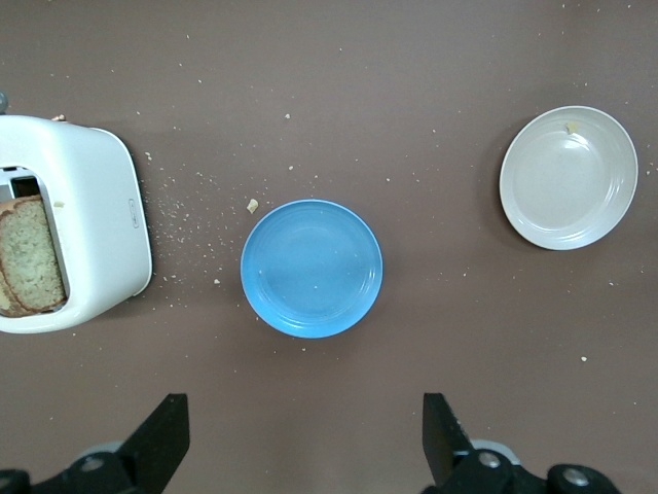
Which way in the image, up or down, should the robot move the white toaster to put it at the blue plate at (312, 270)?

down

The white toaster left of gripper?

yes

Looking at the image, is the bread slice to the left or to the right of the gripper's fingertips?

left

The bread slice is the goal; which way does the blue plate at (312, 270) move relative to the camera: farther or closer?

closer

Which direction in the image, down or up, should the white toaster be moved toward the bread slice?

down

